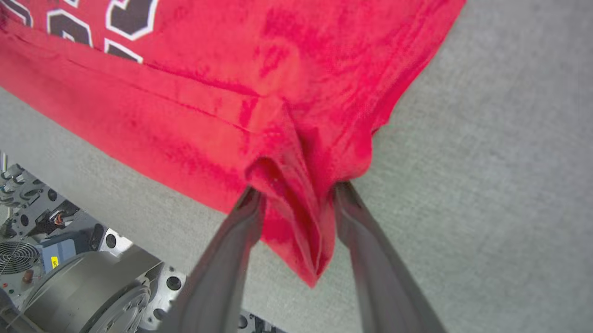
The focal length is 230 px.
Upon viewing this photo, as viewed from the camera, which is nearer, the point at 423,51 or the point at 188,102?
the point at 423,51

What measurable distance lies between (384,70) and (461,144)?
0.053 meters

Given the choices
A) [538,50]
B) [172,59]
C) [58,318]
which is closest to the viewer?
[538,50]

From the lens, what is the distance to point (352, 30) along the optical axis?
106 millimetres

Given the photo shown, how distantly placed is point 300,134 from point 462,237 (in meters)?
0.100

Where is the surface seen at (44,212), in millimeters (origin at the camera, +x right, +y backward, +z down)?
(-480, -408, 95)

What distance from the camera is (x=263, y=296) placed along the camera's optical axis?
0.140 m

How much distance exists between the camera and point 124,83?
5.48 inches

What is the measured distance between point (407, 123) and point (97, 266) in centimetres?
43.1

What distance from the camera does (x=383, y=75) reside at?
10.6 centimetres

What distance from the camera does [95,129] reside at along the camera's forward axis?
146 mm

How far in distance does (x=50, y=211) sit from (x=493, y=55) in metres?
0.659

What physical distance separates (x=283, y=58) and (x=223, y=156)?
63 mm

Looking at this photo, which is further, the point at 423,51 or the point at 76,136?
the point at 76,136

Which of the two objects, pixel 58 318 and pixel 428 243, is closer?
pixel 428 243

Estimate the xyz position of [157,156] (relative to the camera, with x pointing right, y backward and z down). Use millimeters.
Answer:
(-86, -140, -4)

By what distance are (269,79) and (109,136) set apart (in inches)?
4.52

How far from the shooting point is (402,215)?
0.390ft

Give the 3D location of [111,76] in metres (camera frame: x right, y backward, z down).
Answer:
(-0.117, -0.140, -0.055)

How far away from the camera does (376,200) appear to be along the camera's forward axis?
0.119 m

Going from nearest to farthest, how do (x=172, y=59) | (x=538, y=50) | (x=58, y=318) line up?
1. (x=538, y=50)
2. (x=172, y=59)
3. (x=58, y=318)

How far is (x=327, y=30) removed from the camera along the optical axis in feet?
0.354

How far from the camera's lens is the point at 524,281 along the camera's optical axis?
0.373ft
